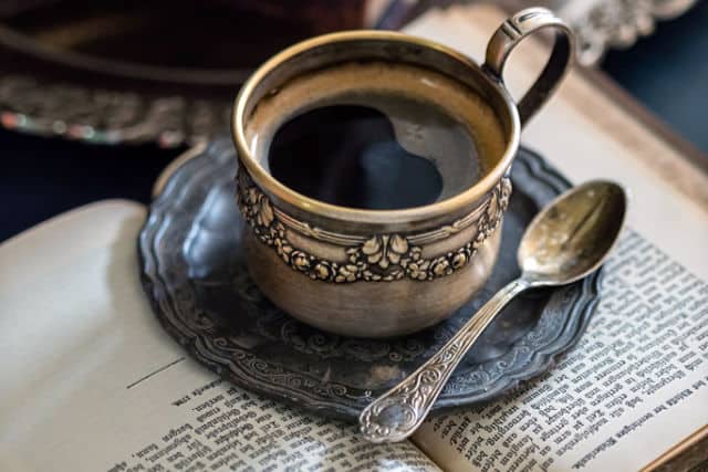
[request] In the real world, how wide is the coffee cup at (382, 174)?
(A) 8 cm (B) 23 cm (C) 40 cm (D) 14 cm
[reply] A
[request] The ornate metal cup at (385, 243) width?
(A) 5 cm (B) 8 cm (C) 16 cm (D) 11 cm
[reply] B
[request] So how long's the saucer at (314, 355)?
(A) 23 cm (B) 12 cm
[reply] B
[request] So how far away from us is the coffee cup at (382, 174) in this picture?
(A) 78 cm (B) 40 cm
[reply] B
